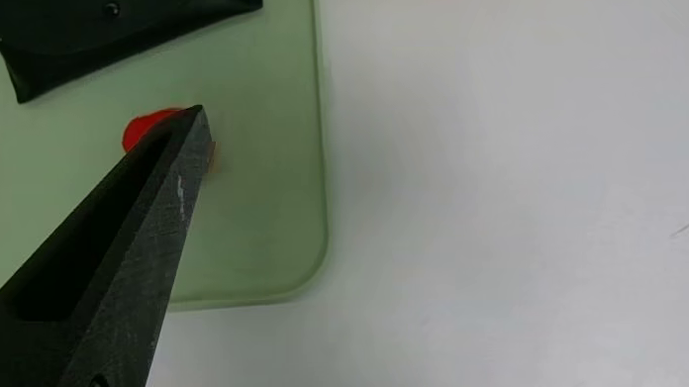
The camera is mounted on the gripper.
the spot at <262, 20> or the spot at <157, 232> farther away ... spot at <262, 20>
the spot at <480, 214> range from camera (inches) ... 14
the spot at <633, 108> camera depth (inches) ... 14
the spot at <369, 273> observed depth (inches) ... 15
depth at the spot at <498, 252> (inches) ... 14
